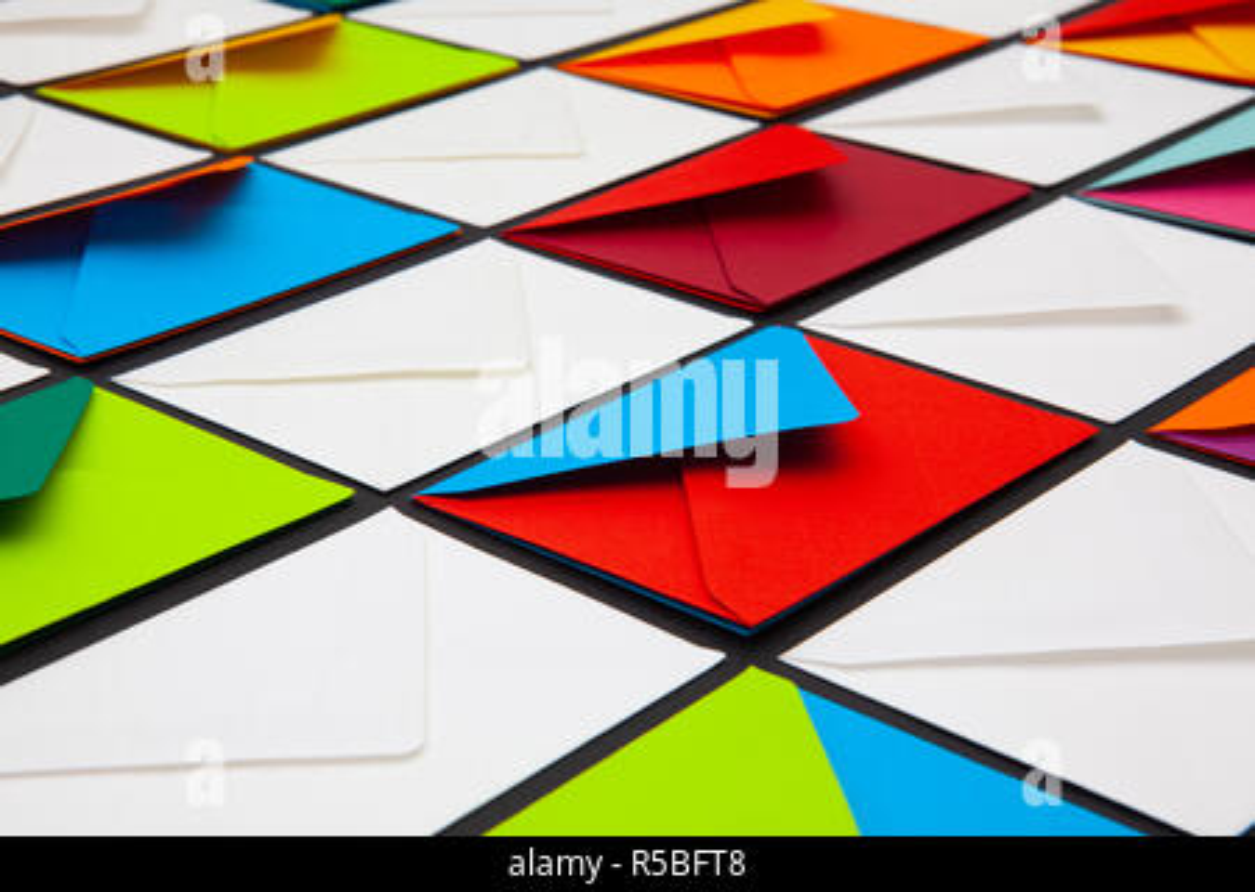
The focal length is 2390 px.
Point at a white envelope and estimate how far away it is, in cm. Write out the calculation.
Pixel: (433, 360)
Endpoints: (126, 383), (740, 321)
Size in the image = √((740 − 126)² + (383 − 321)²) = 617 px
Actual size ≈ 18.9 cm
Distance from the camera = focal length × actual size ÷ size in the image = 2390 × 18.9 ÷ 617 = 73.2 cm
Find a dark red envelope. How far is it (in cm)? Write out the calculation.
Pixel: (765, 216)
Endpoints: (514, 238), (1027, 188)
Size in the image = √((1027 − 514)² + (238 − 188)²) = 515 px
Actual size ≈ 17.9 cm
Distance from the camera = focal length × actual size ÷ size in the image = 2390 × 17.9 ÷ 515 = 83.1 cm
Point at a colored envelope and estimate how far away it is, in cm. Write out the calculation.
Pixel: (754, 475)
Endpoints: (425, 503), (1089, 430)
Size in the image = √((1089 − 425)² + (503 − 430)²) = 668 px
Actual size ≈ 18.7 cm
Distance from the camera = focal length × actual size ÷ size in the image = 2390 × 18.7 ÷ 668 = 66.9 cm
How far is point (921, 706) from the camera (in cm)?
59.4
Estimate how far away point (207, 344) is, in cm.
74.7
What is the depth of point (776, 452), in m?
0.676
